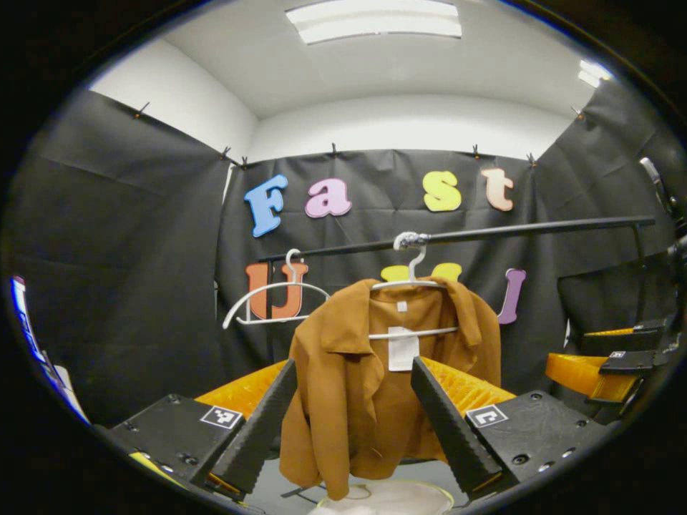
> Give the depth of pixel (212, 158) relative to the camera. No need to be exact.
Approximately 101 cm
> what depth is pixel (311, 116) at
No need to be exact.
Approximately 195 cm
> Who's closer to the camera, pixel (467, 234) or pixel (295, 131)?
Pixel (467, 234)
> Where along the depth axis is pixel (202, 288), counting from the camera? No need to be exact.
Approximately 89 cm
